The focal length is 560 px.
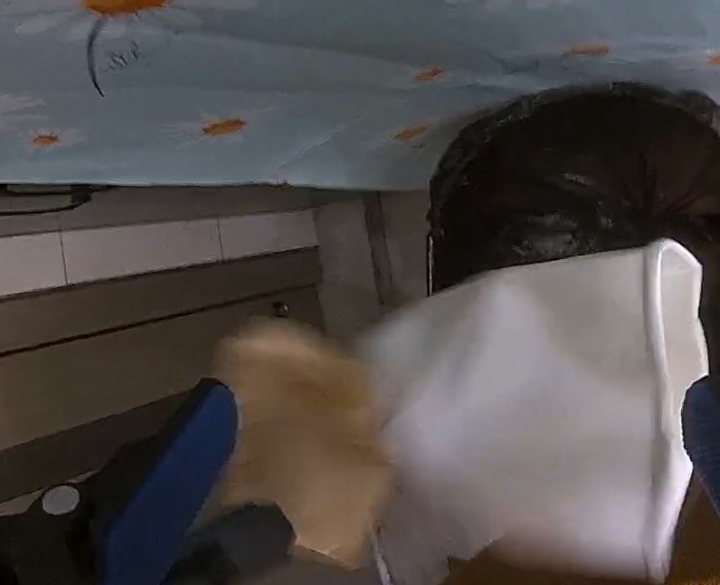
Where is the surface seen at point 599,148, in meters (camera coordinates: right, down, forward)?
(0.166, -0.100, 0.354)

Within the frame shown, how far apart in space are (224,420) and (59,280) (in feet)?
2.435

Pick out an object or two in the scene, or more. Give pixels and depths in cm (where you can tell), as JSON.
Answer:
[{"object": "bin", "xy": [605, 185], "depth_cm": 39.0}, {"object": "crushed white paper cup", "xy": [552, 403]}, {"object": "brown cup", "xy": [299, 410]}, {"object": "grey cabinet", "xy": [99, 294], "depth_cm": 78.0}]

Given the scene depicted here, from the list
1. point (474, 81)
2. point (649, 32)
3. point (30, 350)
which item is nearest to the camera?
point (649, 32)

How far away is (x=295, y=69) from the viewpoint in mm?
189

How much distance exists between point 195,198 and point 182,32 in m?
0.822

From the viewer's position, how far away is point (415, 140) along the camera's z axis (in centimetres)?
38.2

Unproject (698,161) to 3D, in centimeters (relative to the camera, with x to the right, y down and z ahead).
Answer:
(21.7, -8.2, 30.2)

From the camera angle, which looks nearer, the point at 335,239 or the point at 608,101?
the point at 608,101

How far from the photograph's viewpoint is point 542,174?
384 mm

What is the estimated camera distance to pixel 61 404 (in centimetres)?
72.4

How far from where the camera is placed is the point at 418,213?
0.990 meters

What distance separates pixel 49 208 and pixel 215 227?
540 millimetres

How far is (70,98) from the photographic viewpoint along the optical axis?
0.166 m

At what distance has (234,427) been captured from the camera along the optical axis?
11.6 cm

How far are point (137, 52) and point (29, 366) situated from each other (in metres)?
0.705

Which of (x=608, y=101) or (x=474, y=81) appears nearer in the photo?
(x=474, y=81)

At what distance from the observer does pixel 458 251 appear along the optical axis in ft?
1.301
